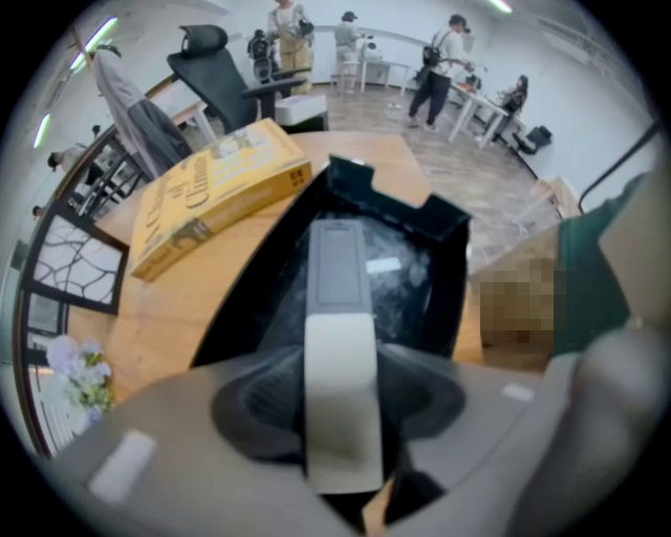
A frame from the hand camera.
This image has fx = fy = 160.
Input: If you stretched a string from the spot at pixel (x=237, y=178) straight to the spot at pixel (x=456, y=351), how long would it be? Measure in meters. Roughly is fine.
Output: 0.27
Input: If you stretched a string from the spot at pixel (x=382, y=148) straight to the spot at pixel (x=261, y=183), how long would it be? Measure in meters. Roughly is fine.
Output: 0.18
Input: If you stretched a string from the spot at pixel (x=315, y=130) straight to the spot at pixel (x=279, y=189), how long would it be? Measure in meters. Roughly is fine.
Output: 0.74
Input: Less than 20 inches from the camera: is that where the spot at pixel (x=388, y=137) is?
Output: yes
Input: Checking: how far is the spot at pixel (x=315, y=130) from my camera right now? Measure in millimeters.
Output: 604
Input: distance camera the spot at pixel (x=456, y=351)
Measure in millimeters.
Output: 116
